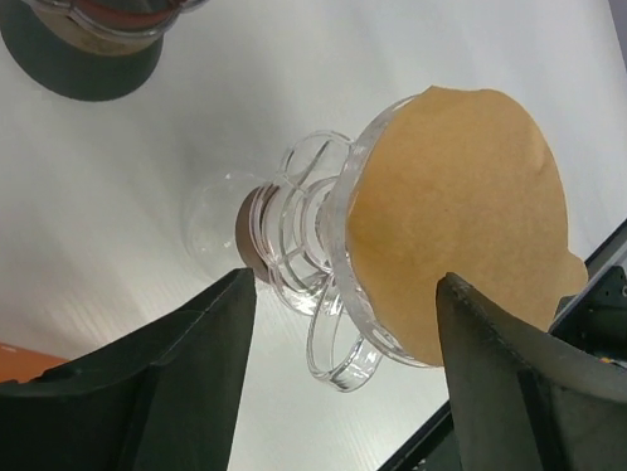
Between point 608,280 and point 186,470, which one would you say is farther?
point 608,280

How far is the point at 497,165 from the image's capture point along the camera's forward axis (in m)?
0.180

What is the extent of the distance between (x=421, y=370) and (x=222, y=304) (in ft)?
1.265

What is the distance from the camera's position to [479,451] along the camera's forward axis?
0.100 metres

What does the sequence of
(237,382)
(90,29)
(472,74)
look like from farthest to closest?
(472,74) → (90,29) → (237,382)

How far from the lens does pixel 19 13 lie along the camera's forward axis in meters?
0.258

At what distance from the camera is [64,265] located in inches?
12.35

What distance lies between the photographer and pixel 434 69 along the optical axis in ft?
1.522

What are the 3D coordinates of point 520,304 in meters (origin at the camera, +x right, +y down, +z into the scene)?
(0.081, 0.027, 0.189)

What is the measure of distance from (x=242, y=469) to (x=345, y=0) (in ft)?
1.265

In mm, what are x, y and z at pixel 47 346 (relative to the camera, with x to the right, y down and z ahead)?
(-163, 68, 310)

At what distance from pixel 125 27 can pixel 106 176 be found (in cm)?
14.0

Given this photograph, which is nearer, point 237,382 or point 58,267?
point 237,382

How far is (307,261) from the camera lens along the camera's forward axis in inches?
8.62

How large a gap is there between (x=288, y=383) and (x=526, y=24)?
0.460 metres

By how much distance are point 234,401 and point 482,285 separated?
3.94 inches

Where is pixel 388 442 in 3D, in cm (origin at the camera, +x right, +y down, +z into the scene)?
(6.8, 18.7, 44.6)

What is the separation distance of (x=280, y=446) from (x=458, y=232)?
286 millimetres

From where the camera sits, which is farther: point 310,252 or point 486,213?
point 310,252

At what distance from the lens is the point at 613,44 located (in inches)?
24.56

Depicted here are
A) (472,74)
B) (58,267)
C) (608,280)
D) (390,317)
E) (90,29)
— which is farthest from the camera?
(608,280)

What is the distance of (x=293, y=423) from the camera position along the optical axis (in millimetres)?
397

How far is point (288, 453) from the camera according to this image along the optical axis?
1.299 feet
